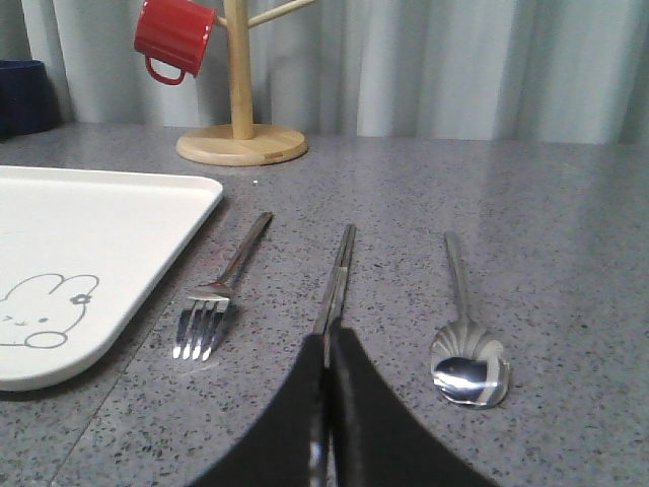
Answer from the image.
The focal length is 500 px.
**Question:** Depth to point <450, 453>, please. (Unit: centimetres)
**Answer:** Roughly 6.8 centimetres.

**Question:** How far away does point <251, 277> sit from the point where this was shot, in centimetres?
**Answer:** Roughly 32.0 centimetres.

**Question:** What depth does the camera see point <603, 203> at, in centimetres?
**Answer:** Roughly 45.3 centimetres.

